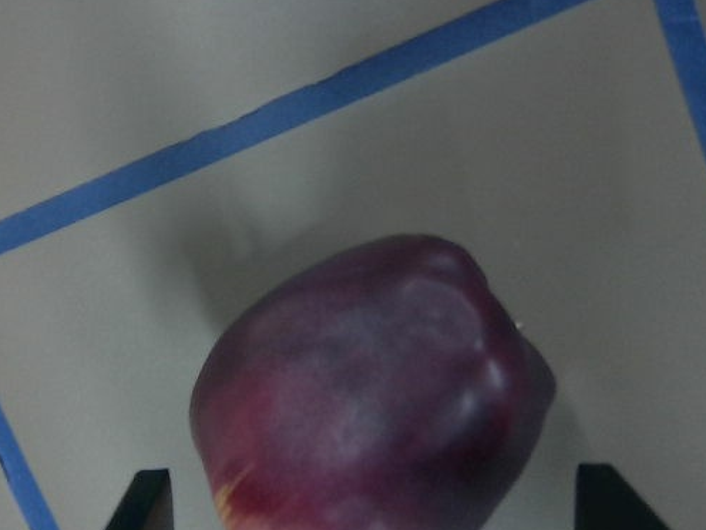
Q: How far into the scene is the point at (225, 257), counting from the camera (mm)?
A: 200
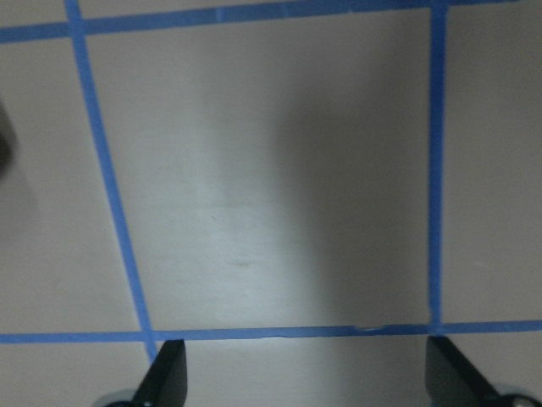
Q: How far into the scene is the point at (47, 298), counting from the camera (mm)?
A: 329
